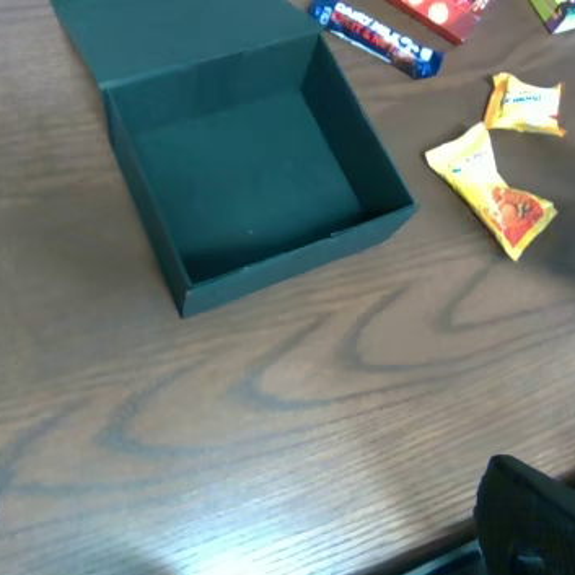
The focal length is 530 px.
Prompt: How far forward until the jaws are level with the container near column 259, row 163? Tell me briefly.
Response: Roughly 43 cm.

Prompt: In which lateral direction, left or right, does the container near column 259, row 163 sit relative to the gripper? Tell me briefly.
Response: Hmm, right.

